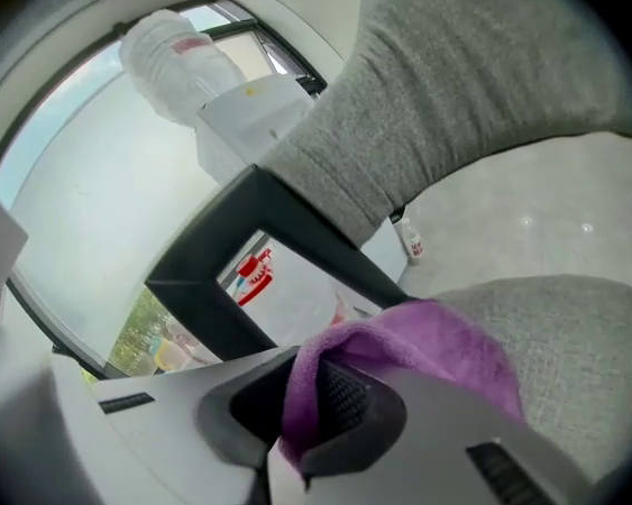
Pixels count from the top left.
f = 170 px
What's the depth to the surface at (298, 267)? (Unit: centimetres) Answer in JSON. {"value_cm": 46.2}
How much distance separates the camera from the surface at (290, 183)? (Unit: centimetres) Answer in JSON. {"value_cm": 12.1}
Compute the norm of the vector from the surface at (457, 231) to the surface at (349, 208). (Unit: centimetres) Answer in JSON. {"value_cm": 82.2}
